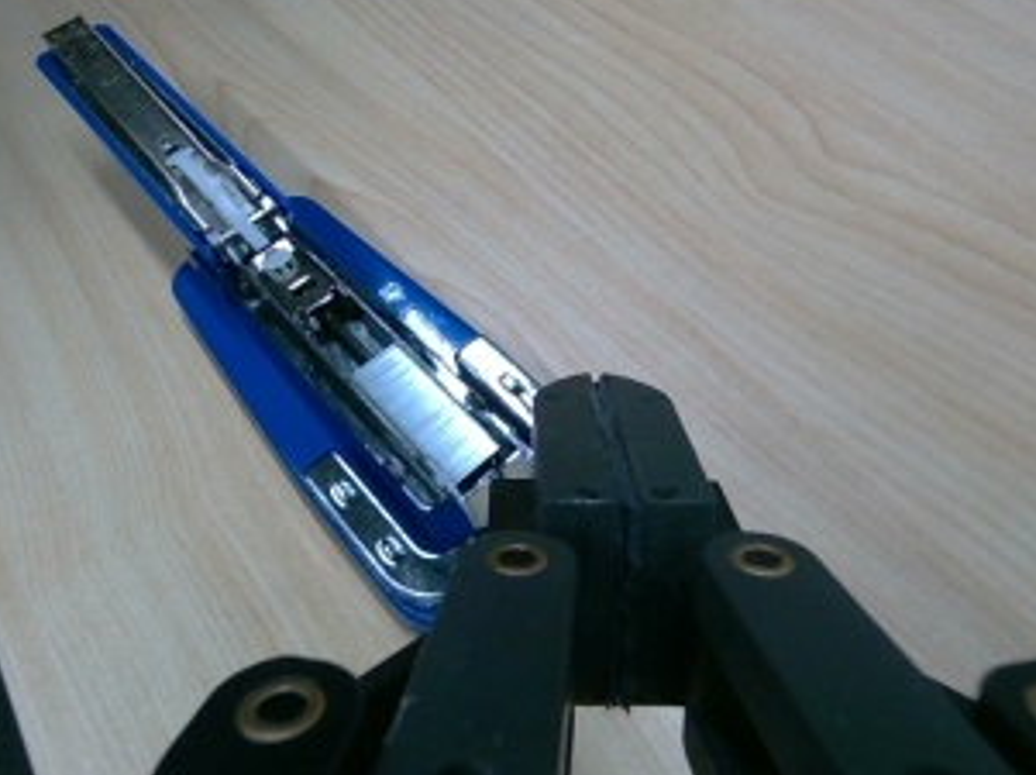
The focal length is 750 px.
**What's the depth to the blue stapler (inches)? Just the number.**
6.0

